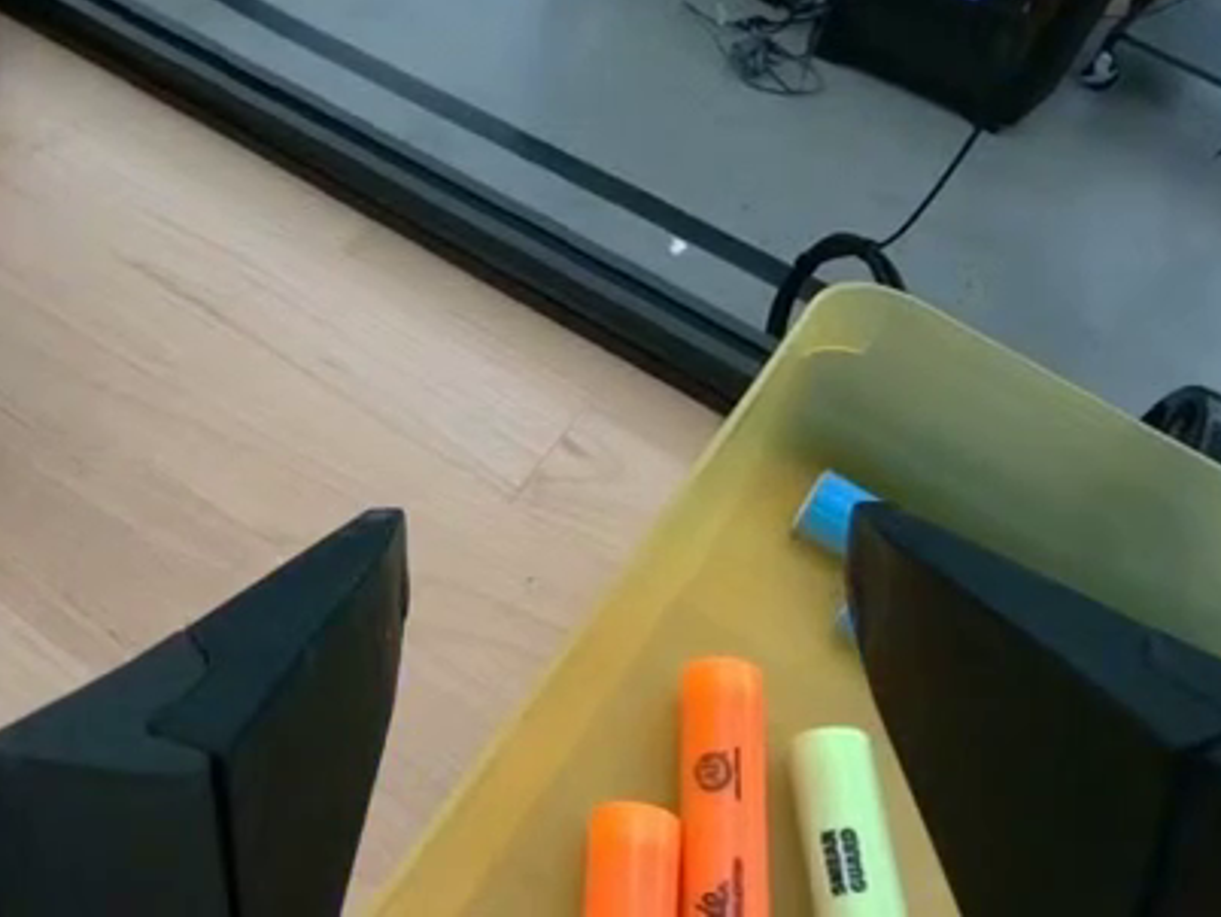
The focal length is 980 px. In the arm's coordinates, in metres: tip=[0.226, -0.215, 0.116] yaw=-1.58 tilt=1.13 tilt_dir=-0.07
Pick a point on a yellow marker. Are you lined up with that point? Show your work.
Yellow marker: pixel (833, 766)
Going straight down, the gripper lands at: (495, 875)
Error right in the image ≈ 0.068 m
Error up in the image ≈ 0.020 m
Image right, in the arm's axes = (cos(yaw), sin(yaw)) = (cos(-1.58), sin(-1.58)) = (-0.009, -1.000)
Image up, in the arm's axes = (-sin(yaw), cos(yaw)) = (1.000, -0.009)
Move = error right × image right + error up × image up = 0.068 × (-0.009, -1.000) + 0.020 × (1.000, -0.009) = (0.019, -0.068) m
New position = tip + move = (0.226, -0.215) + (0.019, -0.068) = (0.245, -0.283) m
Length of the move = √(0.019² + (-0.068)²) = 0.071 m
Lined up (within 0.02 m)? 0.071 ≥ 0.02, so no
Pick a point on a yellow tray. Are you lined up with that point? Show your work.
Yellow tray: pixel (894, 402)
Going straight down, the gripper lands at: (495, 875)
Error right in the image ≈ 0.094 m
Error up in the image ≈ 0.104 m
Image right, in the arm's axes = (cos(yaw), sin(yaw)) = (cos(-1.58), sin(-1.58)) = (-0.009, -1.000)
Image up, in the arm's axes = (-sin(yaw), cos(yaw)) = (1.000, -0.009)
Move = error right × image right + error up × image up = 0.094 × (-0.009, -1.000) + 0.104 × (1.000, -0.009) = (0.103, -0.095) m
New position = tip + move = (0.226, -0.215) + (0.103, -0.095) = (0.329, -0.310) m
Length of the move = √(0.103² + (-0.095)²) = 0.140 m
Lined up (within 0.02 m)? 0.140 ≥ 0.02, so no
